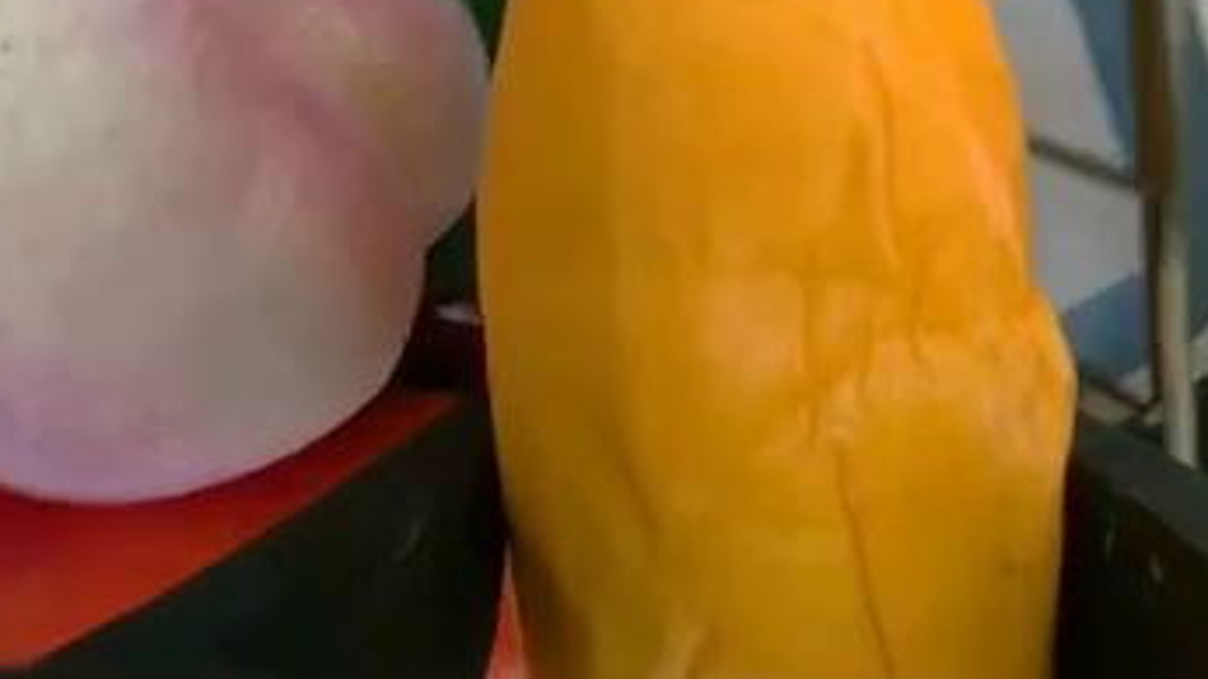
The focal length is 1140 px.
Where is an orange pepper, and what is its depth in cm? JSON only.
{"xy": [772, 316], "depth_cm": 7.8}
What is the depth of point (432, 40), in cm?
12.4
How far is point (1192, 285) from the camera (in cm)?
28.2
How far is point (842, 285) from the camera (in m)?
0.078
